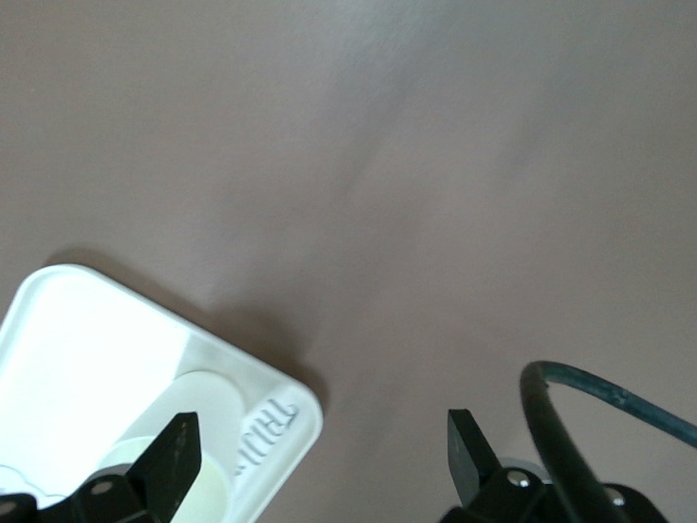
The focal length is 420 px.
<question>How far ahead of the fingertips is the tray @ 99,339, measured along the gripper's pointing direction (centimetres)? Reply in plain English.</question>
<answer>The forward offset of the tray @ 99,339 from the gripper's fingertips along the gripper's axis is 12.7 cm.</answer>
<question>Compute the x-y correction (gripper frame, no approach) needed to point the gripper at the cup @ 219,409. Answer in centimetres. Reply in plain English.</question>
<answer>In the gripper's frame, pointing the fingers straight at the cup @ 219,409 calls for a shift of 7.6 cm left and 5.1 cm down.</answer>
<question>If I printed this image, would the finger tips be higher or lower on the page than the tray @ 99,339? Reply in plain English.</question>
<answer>The finger tips are lower in the image.</answer>
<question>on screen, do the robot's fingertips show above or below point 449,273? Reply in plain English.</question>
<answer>In the camera image, the robot's fingertips are below point 449,273.</answer>
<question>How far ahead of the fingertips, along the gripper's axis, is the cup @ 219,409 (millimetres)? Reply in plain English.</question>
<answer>Counting only the direction the gripper points, the cup @ 219,409 is ahead of the jaw tips by 112 mm.</answer>
